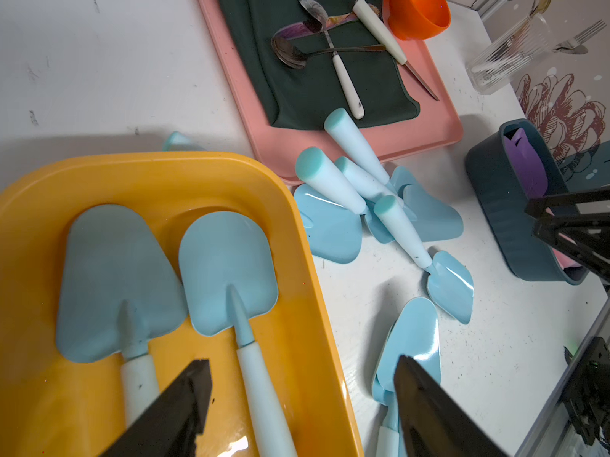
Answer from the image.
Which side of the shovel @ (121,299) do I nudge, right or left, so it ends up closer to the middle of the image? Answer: Left.
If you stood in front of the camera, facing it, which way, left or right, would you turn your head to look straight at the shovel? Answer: Right.
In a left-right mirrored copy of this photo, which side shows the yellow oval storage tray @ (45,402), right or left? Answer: Right.
